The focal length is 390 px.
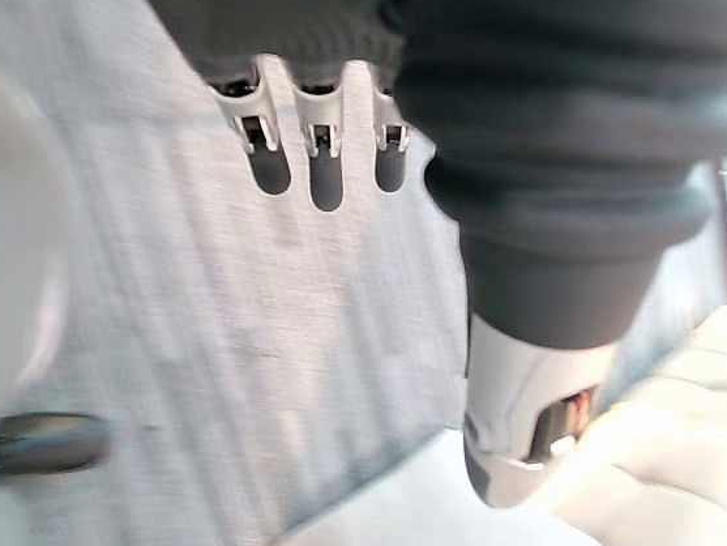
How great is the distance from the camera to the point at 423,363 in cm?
78.8

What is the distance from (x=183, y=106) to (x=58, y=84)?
137 millimetres

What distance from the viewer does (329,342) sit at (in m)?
0.687

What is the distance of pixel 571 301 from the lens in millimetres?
66

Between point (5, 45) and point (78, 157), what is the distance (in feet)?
0.456

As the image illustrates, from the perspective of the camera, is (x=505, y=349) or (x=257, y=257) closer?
(x=505, y=349)

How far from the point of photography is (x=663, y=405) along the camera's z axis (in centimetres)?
92.4

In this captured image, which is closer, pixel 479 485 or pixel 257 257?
pixel 479 485

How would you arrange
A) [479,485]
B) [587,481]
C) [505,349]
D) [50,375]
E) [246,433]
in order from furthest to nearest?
[587,481] > [246,433] > [50,375] > [479,485] > [505,349]

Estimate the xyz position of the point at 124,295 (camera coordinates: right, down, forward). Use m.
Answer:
(-0.308, 0.029, 0.540)

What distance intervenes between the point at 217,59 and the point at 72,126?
55.3 cm

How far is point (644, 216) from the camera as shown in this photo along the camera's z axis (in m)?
0.061

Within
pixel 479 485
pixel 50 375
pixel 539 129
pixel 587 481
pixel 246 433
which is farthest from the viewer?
pixel 587 481

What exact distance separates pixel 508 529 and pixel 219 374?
45.6 centimetres

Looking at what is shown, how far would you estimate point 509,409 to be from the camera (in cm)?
8.5

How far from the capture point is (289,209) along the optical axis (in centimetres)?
65.9

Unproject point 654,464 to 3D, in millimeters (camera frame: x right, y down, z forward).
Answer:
(585, 384, 758)

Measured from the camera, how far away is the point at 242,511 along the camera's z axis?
1.967 ft

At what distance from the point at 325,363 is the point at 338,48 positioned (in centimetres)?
64.2

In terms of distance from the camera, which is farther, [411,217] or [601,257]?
[411,217]

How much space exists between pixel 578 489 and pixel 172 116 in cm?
95.5

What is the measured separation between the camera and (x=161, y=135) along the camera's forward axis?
22.33 inches

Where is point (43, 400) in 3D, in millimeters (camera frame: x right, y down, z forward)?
(-371, 148, 490)
